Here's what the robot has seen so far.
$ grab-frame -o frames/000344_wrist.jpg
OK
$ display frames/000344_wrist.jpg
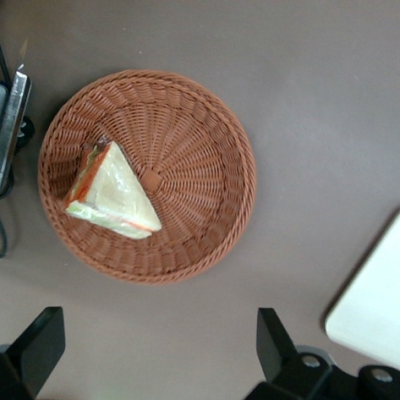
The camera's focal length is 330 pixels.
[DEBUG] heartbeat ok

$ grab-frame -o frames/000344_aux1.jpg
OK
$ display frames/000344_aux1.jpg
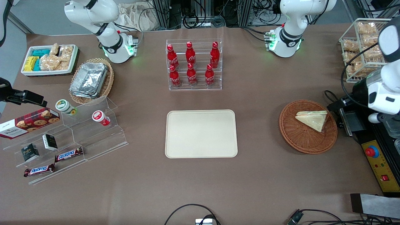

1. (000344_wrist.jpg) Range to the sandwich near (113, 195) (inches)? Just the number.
15.9
